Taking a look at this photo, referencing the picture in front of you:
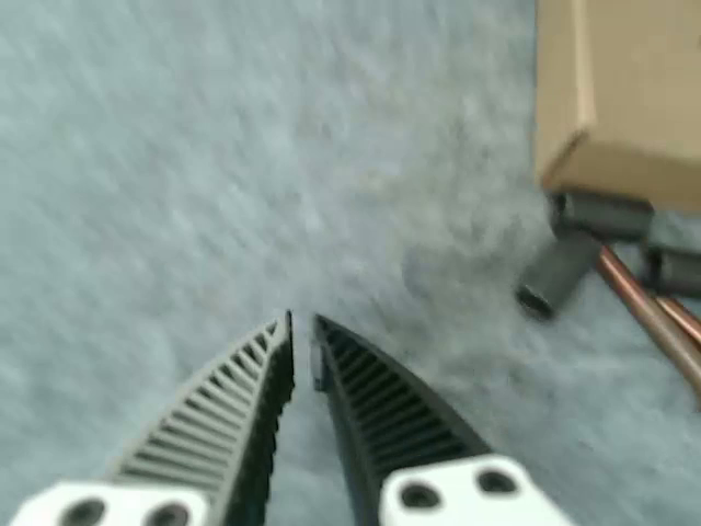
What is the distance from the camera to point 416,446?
0.086 m

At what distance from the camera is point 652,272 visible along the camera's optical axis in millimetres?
175

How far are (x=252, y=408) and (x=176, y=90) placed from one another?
0.143m

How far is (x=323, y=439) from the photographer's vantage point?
15.7 cm

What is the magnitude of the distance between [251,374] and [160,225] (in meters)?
0.093

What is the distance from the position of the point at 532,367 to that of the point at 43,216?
0.592 feet

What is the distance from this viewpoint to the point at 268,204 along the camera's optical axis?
0.589ft

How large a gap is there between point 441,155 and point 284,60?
7.2 cm

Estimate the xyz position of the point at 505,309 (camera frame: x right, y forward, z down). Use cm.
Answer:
(5.4, 17.1, 1.5)

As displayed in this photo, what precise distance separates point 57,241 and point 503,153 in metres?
0.166

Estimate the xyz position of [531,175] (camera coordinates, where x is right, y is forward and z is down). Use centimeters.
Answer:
(6.8, 18.6, -3.4)

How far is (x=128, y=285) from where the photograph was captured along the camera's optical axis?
0.172m

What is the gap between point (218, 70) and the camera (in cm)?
19.2

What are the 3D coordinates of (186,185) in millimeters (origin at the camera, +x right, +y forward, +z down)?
(-60, 181, -30)

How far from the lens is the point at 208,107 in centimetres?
18.9

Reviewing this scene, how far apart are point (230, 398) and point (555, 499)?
115 millimetres

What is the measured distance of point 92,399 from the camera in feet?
0.527

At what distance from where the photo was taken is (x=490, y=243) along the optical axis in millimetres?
177
